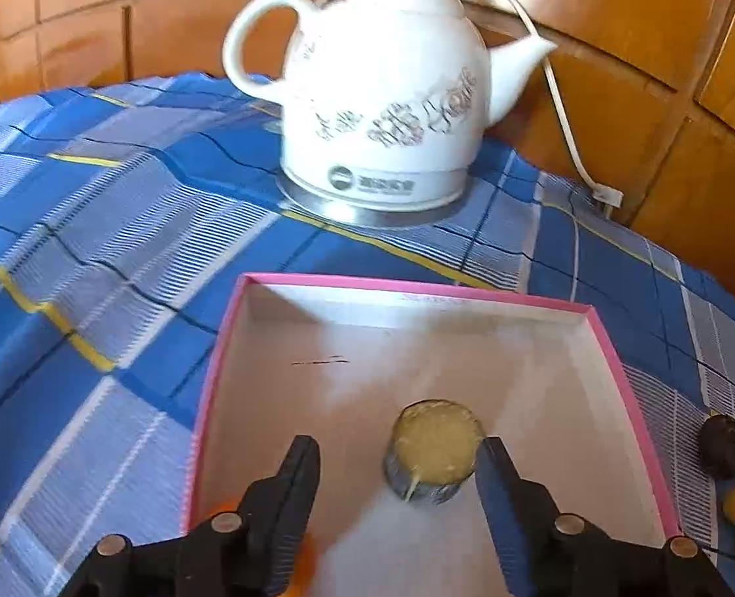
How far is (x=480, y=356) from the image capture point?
20.2 centimetres

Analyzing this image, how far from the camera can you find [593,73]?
1.016ft

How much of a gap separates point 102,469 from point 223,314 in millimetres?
102

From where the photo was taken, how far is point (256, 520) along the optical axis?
7.5 centimetres

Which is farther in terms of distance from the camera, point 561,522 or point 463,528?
point 463,528

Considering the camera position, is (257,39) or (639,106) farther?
(257,39)

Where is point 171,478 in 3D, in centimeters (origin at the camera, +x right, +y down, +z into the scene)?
(-8.2, 7.1, 14.0)

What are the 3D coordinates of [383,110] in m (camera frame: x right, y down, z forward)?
(0.008, -0.113, 0.223)

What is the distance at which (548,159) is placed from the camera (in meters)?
0.389

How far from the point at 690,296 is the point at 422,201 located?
0.280m

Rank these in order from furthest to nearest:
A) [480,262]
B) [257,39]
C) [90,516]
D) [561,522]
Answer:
[257,39] > [480,262] > [90,516] > [561,522]

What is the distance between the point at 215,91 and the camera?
0.459 metres

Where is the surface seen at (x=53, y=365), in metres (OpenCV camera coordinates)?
(-0.163, 0.029, 0.159)

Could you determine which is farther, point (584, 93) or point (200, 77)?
point (200, 77)

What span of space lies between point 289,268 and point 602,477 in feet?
0.680

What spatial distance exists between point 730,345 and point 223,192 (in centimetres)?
46.5

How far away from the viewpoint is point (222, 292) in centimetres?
21.6

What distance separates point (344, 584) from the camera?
118mm

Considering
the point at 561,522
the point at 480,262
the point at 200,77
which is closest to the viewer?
the point at 561,522

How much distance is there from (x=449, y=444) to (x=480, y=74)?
22.7 cm

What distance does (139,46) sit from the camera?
18.79 inches

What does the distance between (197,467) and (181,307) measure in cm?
11.0

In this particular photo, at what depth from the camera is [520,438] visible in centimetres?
17.1
